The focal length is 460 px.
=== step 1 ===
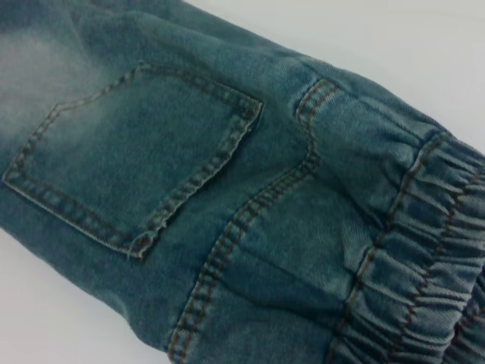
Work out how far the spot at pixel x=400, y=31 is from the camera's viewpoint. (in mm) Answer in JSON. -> {"estimate_mm": 303}
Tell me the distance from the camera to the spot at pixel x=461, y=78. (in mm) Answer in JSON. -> {"estimate_mm": 281}
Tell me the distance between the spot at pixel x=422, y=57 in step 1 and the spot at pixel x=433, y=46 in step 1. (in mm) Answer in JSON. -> {"estimate_mm": 12}
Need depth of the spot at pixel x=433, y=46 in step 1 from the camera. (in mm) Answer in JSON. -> {"estimate_mm": 295}
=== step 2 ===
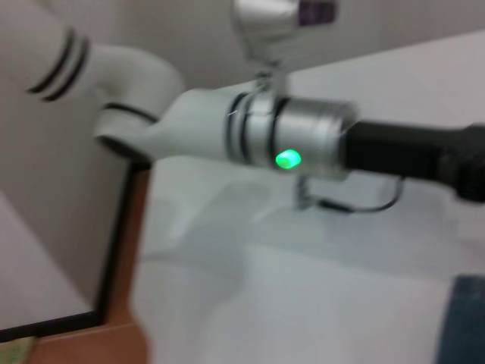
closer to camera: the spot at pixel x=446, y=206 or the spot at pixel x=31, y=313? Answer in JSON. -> {"estimate": "spot at pixel x=446, y=206"}
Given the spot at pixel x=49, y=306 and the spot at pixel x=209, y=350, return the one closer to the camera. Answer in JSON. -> {"estimate": "spot at pixel x=209, y=350"}
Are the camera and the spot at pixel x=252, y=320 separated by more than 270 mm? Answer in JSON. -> {"estimate": true}
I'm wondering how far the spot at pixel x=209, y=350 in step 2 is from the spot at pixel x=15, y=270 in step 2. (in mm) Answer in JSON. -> {"estimate_mm": 809}
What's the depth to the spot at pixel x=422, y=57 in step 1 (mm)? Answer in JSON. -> {"estimate_mm": 292}
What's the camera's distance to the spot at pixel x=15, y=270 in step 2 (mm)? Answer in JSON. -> {"estimate_mm": 1014}
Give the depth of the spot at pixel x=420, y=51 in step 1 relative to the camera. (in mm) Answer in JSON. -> {"estimate_mm": 295}
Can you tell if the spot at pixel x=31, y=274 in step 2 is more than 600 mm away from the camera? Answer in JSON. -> {"estimate": true}
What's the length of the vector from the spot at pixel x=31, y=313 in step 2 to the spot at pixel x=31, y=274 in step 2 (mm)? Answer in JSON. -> {"estimate_mm": 177}
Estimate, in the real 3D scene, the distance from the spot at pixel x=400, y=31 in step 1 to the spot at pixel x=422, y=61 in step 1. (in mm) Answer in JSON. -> {"estimate_mm": 28}
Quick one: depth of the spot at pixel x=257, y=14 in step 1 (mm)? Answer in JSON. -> {"estimate_mm": 325}
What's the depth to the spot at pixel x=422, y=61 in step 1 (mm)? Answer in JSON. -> {"estimate_mm": 291}
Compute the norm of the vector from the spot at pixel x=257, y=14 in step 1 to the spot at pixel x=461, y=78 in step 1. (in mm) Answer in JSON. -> {"estimate_mm": 142}
